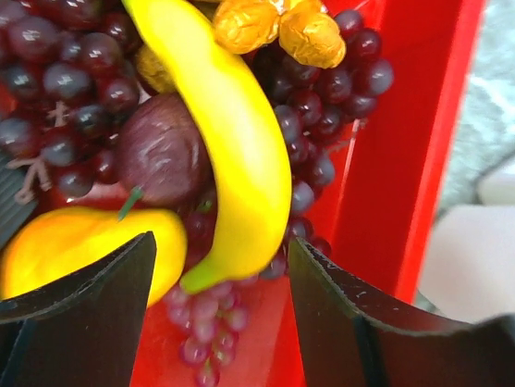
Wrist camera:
The yellow fruit seen at (x=67, y=239) must be brought in line with the gripper. Does it move left or right in the image?
A: right
B: left
A
Pick down or up: on screen, which way is the banana seen at (x=223, y=95) from the yellow fruit seen at (x=67, y=239)?
A: down
B: up
B
Someone wants to drag the yellow fruit seen at (x=67, y=239) to the banana seen at (x=223, y=95). Do they drag it right or left in the picture?
A: left
B: right
B
